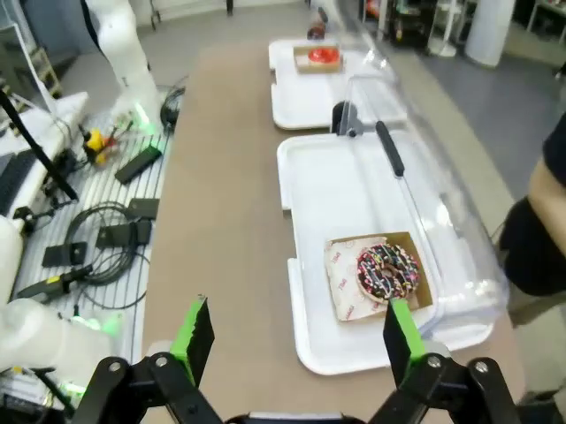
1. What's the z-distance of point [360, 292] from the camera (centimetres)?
45.6 centimetres
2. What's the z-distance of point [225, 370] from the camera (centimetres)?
41.3 centimetres
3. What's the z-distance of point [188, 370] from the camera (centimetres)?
9.5 centimetres
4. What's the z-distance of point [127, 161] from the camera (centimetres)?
88.7 centimetres
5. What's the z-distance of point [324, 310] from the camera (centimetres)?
44.8 centimetres
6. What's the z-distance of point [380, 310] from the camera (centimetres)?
44.2 centimetres
